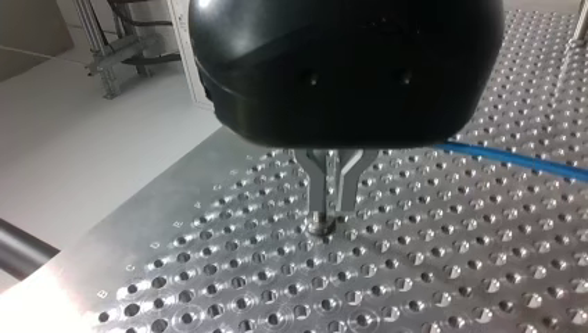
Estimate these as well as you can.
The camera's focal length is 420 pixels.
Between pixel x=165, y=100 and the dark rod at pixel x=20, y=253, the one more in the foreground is the dark rod at pixel x=20, y=253.
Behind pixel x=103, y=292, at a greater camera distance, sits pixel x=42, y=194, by 47.8 inches.
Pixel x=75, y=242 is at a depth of 10.5 inches.
